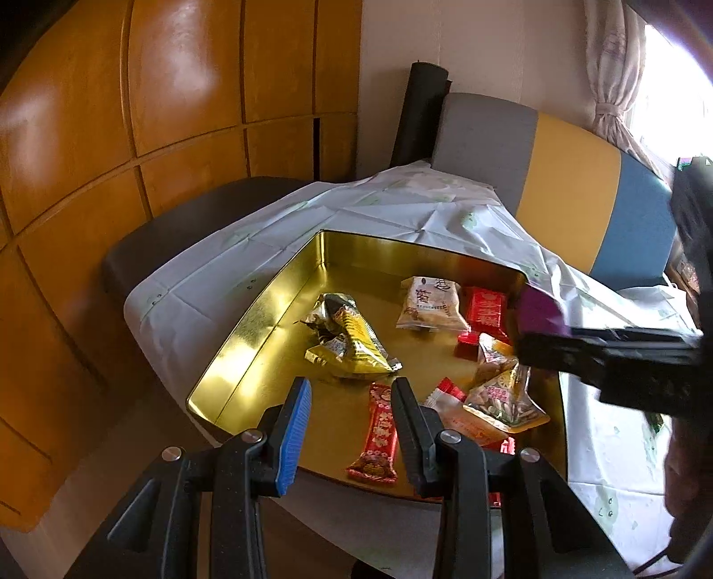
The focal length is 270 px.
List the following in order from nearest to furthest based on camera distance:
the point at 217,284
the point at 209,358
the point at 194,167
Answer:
the point at 209,358 < the point at 217,284 < the point at 194,167

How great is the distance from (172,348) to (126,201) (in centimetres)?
53.2

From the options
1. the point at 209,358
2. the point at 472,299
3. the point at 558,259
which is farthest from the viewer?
the point at 558,259

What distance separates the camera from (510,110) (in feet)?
2.235

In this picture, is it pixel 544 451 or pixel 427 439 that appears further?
pixel 544 451

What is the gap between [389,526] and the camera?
6.13 inches

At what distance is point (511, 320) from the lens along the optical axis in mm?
291

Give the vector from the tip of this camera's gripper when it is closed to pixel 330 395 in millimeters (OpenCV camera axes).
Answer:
(-17, 38, 100)

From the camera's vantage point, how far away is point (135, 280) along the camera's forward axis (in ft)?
1.173

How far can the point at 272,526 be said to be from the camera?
1.742 feet

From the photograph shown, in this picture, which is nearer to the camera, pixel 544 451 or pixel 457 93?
pixel 544 451

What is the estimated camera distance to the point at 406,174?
764 millimetres

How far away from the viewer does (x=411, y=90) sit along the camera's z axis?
2.896 feet

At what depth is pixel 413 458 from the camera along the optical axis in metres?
0.075

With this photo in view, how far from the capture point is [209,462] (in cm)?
6.5

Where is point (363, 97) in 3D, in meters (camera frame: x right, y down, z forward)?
(0.072, -1.131, 1.121)

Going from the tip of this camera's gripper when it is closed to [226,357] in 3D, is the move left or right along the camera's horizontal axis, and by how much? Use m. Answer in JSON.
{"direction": "left", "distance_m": 0.102}

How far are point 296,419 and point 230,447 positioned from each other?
0.085 ft

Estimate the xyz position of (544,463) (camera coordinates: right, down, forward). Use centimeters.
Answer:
(5.9, 4.6, 5.8)

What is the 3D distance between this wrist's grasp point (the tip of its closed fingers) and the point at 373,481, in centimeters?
9.9

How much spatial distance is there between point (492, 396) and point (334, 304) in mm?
162

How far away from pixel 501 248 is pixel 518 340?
1.228ft

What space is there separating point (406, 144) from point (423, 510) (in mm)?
1225

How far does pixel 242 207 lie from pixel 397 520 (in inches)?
24.30

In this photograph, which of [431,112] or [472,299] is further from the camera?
[431,112]

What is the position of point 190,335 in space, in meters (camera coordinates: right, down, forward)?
(-0.184, 0.028, 0.276)

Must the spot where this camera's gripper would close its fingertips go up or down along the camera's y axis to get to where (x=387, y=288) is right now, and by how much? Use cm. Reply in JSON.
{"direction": "up", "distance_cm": 6.3}
